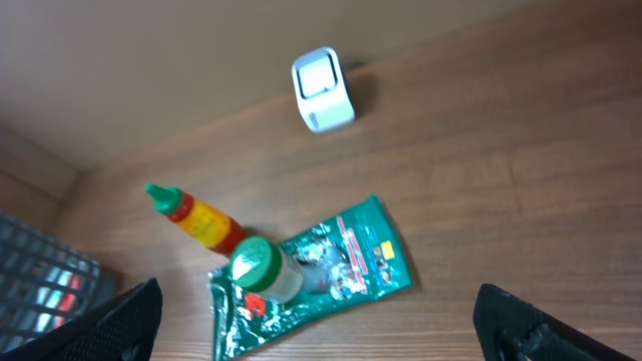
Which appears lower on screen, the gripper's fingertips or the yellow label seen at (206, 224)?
the gripper's fingertips
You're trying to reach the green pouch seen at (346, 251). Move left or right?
right
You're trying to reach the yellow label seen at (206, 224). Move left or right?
left
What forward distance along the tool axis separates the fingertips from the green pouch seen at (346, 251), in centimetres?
28
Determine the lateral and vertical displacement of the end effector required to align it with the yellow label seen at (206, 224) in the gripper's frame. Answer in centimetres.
left by 17 and down by 18
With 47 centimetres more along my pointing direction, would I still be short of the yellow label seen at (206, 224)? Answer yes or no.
no
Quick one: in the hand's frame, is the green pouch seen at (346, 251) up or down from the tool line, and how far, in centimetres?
down by 19
